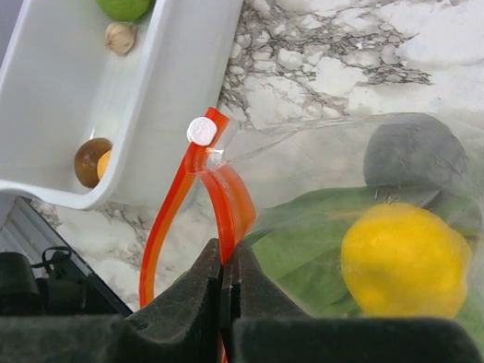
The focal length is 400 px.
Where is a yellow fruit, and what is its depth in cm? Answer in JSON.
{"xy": [406, 253], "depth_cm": 24.0}
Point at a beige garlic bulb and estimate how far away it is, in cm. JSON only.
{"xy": [121, 32], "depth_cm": 61.3}
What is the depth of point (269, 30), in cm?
49.6
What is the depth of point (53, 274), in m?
0.594
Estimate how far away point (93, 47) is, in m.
0.642
